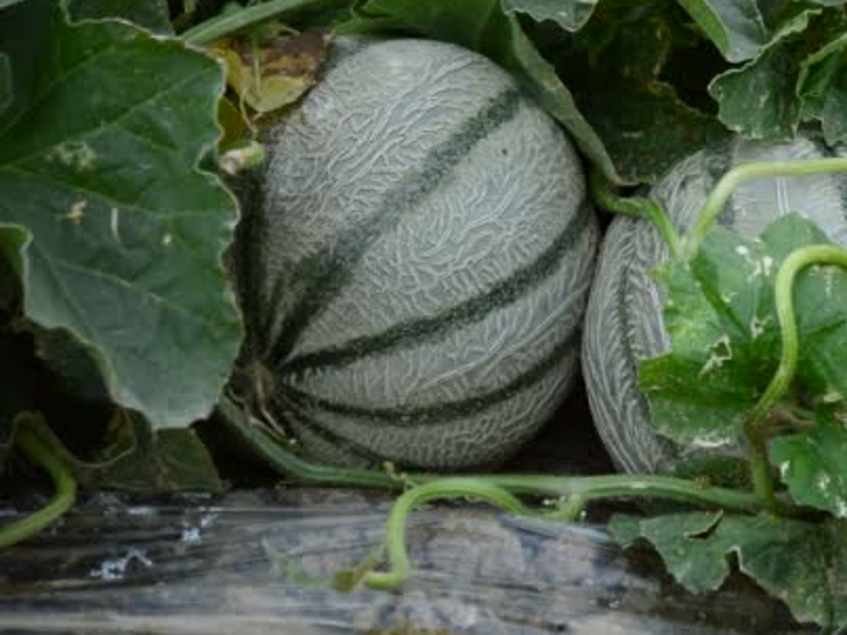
Measured point to point, the cantaloupe melon located at (x=415, y=261) and the melon stem located at (x=503, y=482) are 4 inches apart.
The width across the cantaloupe melon located at (x=415, y=261) works out to 6 inches.
The melon stem located at (x=503, y=482) sits 37 inches from the camera.
